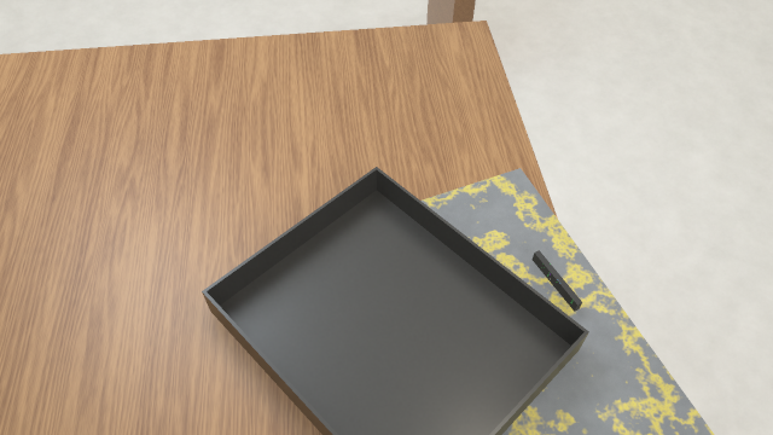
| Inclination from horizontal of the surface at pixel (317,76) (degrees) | 0° |
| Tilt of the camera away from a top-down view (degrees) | 37° |
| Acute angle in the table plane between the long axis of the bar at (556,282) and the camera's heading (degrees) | 29° |
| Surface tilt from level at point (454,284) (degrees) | 0° |
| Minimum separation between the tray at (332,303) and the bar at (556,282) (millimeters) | 41mm |
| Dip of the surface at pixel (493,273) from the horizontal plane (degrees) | 89° |
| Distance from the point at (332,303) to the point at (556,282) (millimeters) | 297mm |
